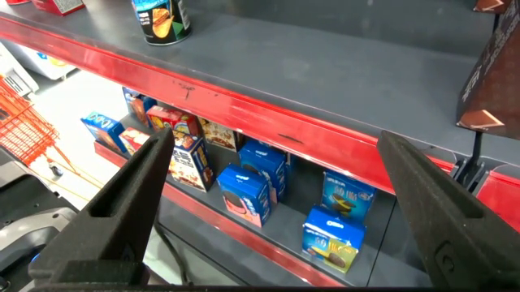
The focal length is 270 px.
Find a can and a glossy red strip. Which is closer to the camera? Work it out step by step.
Can: at (161, 15), depth ≈ 32.7 cm
Glossy red strip: at (228, 226), depth ≈ 62.5 cm
Depths: 32.7 < 62.5
Closer: can
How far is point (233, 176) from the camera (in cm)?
53.6
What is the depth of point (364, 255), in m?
0.530
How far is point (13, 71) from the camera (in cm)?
163.3
